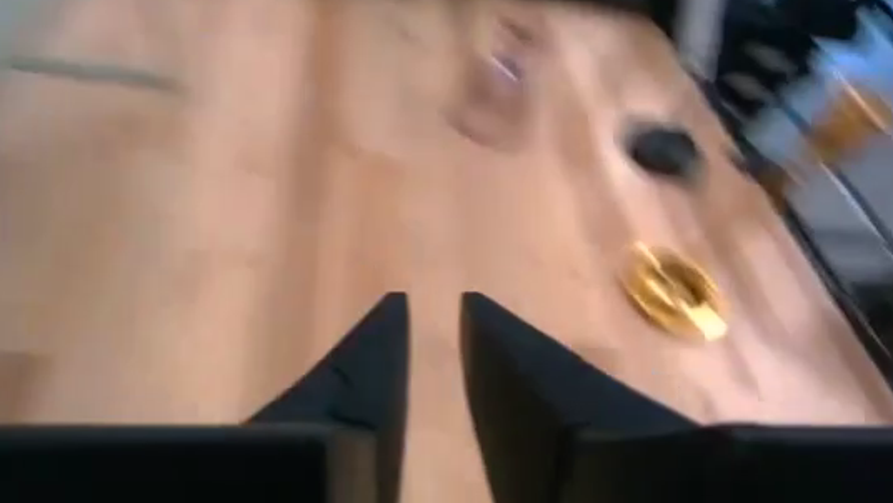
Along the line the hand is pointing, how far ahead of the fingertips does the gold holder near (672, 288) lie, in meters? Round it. Roughly 0.23m.
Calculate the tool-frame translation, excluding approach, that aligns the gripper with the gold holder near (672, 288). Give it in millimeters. 180mm right / 107mm down.
